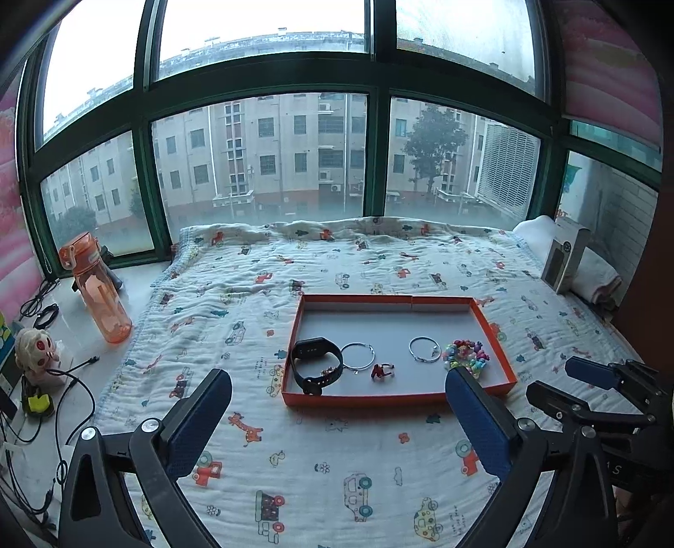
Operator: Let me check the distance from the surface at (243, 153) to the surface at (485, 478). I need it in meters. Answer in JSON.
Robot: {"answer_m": 0.779}
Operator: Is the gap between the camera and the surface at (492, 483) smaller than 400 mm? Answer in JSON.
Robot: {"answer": true}
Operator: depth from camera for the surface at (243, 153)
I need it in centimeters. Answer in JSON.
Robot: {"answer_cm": 58.6}
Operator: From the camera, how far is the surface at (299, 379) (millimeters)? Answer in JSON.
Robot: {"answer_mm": 271}
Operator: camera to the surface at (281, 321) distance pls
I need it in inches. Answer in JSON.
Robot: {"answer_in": 16.5}
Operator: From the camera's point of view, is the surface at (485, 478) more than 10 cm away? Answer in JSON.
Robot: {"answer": true}
